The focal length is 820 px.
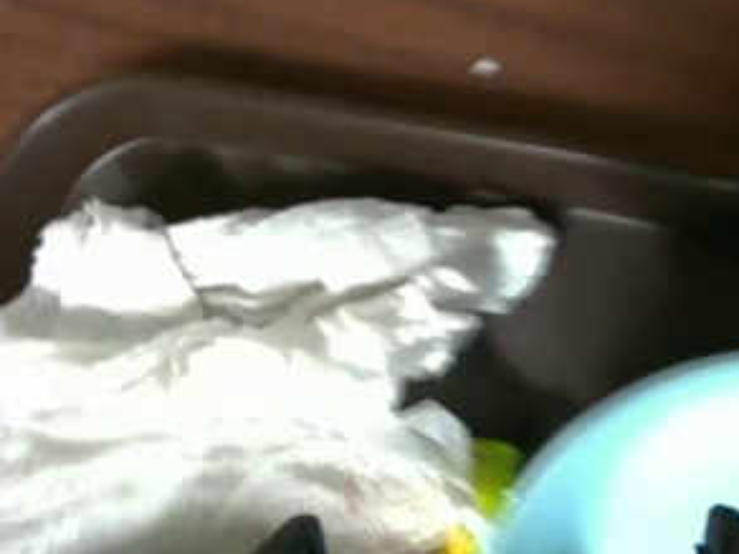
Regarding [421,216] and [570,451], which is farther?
[421,216]

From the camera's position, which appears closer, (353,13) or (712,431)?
(712,431)

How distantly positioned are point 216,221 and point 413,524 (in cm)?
8.3

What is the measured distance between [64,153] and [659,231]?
0.520ft

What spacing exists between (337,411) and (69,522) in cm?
6.8

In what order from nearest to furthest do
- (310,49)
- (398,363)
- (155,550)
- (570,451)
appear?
(570,451) → (398,363) → (155,550) → (310,49)

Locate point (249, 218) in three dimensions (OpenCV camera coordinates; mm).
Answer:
(-27, -13, 198)

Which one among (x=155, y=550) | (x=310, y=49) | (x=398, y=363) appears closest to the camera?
(x=398, y=363)

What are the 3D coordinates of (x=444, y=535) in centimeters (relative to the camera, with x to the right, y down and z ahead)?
(1.6, 5.5, 17.5)

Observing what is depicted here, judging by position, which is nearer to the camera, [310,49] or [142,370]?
[142,370]

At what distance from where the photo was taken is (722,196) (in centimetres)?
17.5

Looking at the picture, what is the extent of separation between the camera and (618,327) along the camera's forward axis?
18.5 centimetres

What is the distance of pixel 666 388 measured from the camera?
0.14m

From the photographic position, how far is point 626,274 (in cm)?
18.4

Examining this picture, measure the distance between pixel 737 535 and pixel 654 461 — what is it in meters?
0.07

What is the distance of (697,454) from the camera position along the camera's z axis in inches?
5.66

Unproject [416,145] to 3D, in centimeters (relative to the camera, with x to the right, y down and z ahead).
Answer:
(1.2, -3.2, 20.1)

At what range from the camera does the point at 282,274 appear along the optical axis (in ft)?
0.62

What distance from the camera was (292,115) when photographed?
212 mm

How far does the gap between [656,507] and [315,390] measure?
0.241ft

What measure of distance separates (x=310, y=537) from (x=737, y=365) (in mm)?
82

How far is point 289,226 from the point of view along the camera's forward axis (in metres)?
0.19

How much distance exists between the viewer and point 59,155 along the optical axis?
0.775ft
